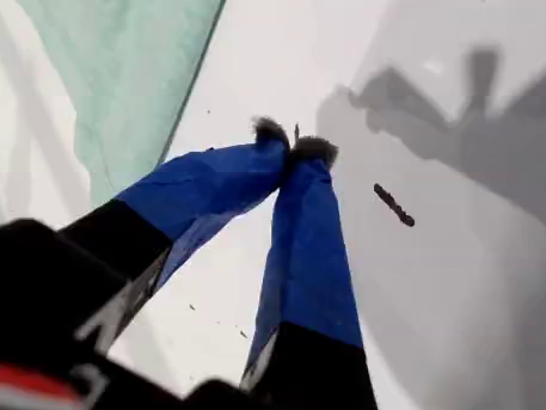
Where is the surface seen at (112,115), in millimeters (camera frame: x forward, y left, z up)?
(256, 69, 39)

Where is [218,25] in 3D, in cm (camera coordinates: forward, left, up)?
(19.2, 1.8, 5.8)

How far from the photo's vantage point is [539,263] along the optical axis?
0.415ft

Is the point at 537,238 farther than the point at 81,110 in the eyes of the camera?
No

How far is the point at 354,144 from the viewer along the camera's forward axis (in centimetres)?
15.8

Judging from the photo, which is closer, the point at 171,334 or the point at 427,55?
the point at 427,55

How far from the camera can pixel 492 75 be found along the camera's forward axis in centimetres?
12.5

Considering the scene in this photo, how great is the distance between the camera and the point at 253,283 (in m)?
0.20

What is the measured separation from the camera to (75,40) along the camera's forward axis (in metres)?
0.27

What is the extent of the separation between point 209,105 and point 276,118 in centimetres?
3.5

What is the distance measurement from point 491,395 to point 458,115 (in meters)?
0.07

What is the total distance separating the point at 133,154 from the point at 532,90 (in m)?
0.17

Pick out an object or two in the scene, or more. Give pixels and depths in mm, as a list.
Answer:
- shirt (126, 31): 229 mm

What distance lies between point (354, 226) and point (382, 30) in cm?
5.3

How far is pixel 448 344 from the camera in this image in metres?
0.15

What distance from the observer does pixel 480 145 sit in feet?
0.43

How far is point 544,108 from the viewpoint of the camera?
0.388 ft

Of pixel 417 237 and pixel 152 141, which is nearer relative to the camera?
pixel 417 237
